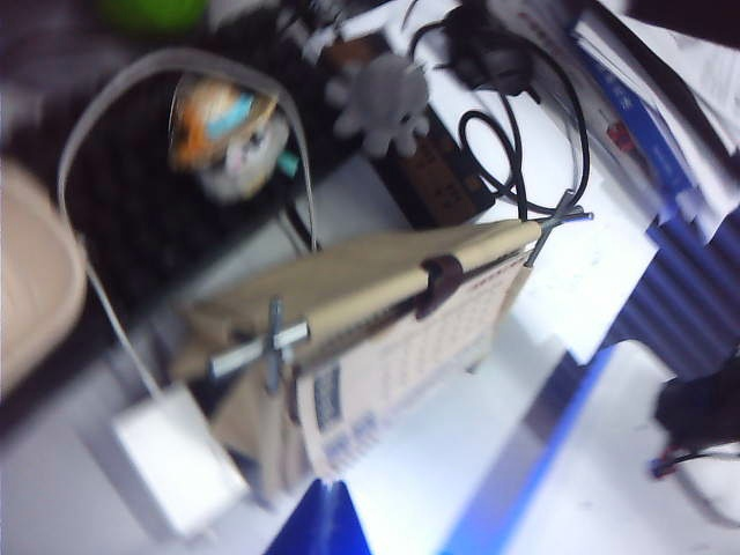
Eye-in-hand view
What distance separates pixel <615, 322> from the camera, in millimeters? 535mm
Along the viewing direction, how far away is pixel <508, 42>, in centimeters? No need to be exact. 58cm
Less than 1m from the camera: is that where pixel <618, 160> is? yes
